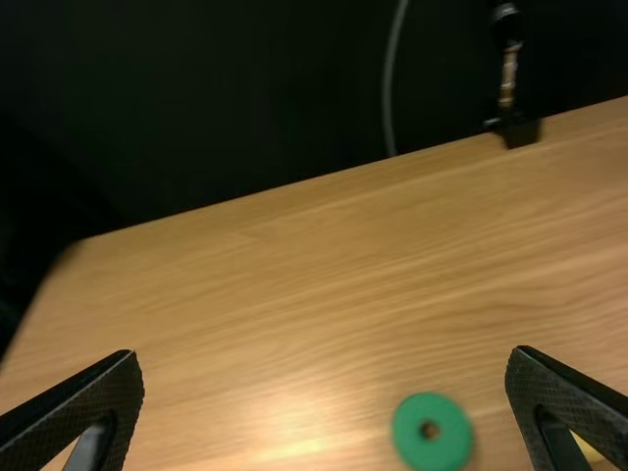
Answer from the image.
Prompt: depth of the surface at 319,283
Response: ~41.9 cm

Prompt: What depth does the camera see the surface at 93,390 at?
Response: ~6.7 cm

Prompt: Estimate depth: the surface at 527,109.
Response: ~48.8 cm

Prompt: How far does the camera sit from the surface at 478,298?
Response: ~36.1 cm

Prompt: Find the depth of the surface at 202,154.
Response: ~60.5 cm

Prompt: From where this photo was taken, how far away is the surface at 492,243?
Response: ~39.9 cm

